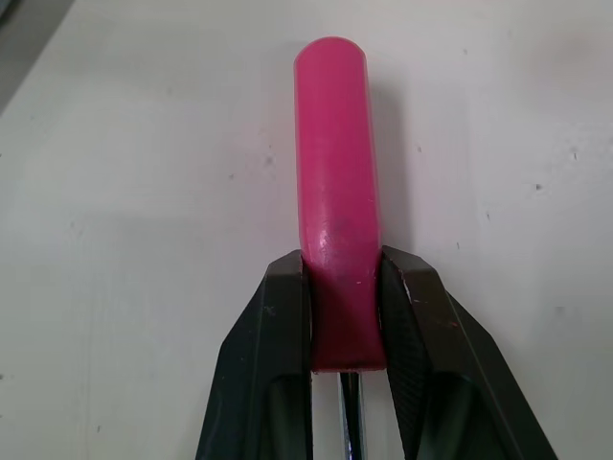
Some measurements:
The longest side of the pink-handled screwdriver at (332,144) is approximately 8 cm.
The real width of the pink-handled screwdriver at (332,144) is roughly 2 cm.
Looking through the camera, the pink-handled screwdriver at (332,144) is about 9 cm away.
